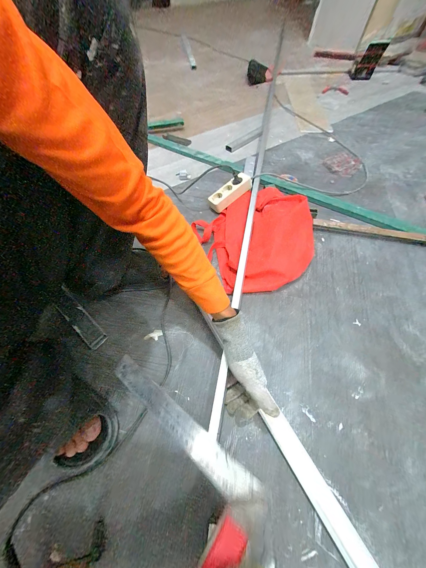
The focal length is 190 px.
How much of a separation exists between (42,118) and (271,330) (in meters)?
0.505

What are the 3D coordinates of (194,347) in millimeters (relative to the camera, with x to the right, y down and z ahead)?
(-44, 154, 473)

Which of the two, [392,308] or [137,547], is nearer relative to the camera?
[137,547]

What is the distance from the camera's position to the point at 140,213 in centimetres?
27.8

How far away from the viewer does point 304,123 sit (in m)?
1.054

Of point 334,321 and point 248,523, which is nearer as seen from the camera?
point 248,523

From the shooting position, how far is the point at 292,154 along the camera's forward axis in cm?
89.2

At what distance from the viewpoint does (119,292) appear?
531 mm

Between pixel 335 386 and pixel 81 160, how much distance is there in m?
0.584

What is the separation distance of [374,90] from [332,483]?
1.928 m

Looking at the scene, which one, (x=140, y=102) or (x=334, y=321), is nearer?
(x=140, y=102)

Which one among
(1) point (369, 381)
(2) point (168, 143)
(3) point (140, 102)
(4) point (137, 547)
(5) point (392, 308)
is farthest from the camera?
(2) point (168, 143)

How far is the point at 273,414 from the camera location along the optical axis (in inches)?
11.59

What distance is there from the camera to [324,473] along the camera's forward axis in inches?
14.05

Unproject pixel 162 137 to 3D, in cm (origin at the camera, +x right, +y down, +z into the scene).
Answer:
(-25.0, -72.8, 96.6)

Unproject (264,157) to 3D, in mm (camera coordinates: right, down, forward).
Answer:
(239, -593, 908)

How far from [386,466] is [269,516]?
0.771ft

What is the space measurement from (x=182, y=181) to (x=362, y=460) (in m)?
0.966

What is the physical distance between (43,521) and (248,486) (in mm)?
365

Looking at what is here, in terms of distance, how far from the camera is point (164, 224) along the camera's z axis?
31.3cm

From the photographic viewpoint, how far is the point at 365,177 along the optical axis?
741 mm

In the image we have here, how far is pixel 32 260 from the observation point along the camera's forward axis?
0.440m

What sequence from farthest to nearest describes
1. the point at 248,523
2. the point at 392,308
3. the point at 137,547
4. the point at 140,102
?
1. the point at 392,308
2. the point at 137,547
3. the point at 140,102
4. the point at 248,523
